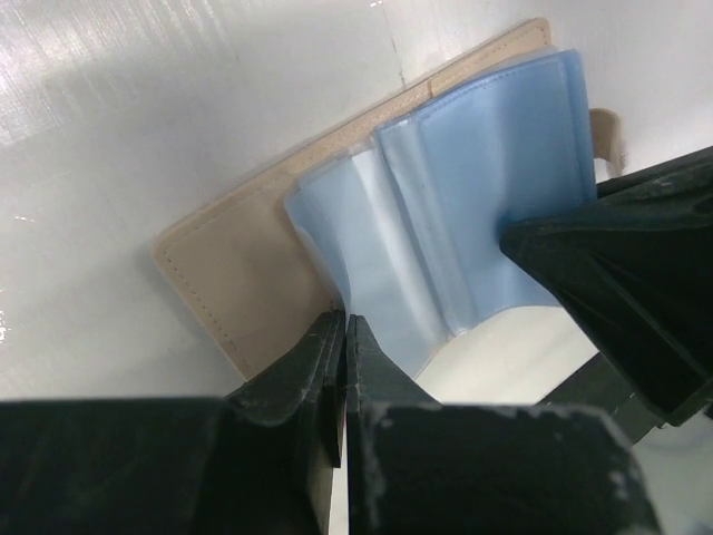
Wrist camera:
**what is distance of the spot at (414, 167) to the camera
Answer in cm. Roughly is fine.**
It's about 15 cm away.

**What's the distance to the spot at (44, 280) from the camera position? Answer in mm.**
It's roughly 111 mm from the lens.

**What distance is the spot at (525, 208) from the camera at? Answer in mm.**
Estimated at 164 mm.

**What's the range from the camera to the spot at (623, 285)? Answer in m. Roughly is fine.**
Maybe 0.13 m.

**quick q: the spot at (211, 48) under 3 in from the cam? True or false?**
false

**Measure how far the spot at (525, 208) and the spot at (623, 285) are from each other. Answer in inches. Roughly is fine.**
~2 in

